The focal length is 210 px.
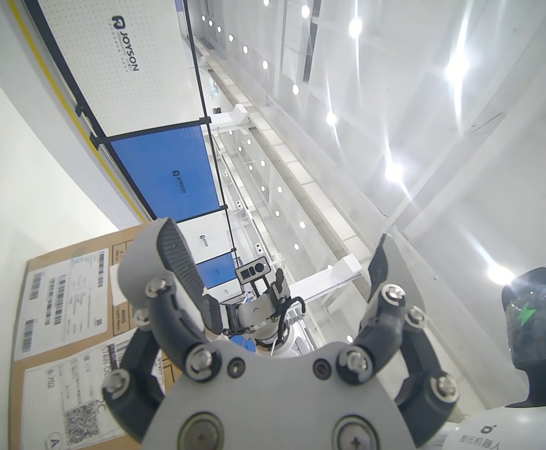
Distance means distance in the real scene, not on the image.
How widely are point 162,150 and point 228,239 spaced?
196.9 centimetres

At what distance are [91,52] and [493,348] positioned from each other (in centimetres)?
652.8

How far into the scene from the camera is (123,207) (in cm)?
217.2

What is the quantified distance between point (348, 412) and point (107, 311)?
24.2cm

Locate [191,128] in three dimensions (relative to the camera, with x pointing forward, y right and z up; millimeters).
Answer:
(2142, -932, 1025)

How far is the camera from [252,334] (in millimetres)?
319

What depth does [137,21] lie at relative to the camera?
1.396 m

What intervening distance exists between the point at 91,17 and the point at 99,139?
98.0 centimetres

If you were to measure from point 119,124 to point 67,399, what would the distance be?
2.428m

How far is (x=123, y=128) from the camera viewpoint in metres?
1.886

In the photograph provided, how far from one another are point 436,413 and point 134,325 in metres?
0.234

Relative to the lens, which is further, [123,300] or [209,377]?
[123,300]

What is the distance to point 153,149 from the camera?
214.9 centimetres

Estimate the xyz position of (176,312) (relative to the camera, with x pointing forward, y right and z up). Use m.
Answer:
(0.071, -0.036, -0.031)

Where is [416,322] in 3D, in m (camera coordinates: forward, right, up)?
(0.076, 0.053, -0.038)

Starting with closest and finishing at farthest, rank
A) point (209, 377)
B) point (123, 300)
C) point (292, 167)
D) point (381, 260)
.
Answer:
1. point (209, 377)
2. point (381, 260)
3. point (123, 300)
4. point (292, 167)

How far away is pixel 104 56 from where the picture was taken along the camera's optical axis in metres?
1.461

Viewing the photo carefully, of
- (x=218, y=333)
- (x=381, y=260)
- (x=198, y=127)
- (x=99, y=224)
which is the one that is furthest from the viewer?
(x=198, y=127)

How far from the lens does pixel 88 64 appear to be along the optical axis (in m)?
1.452

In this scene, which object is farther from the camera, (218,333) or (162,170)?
(162,170)

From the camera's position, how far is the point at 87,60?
4.703 feet

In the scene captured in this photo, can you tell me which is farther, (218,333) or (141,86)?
(141,86)

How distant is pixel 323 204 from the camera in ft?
19.782
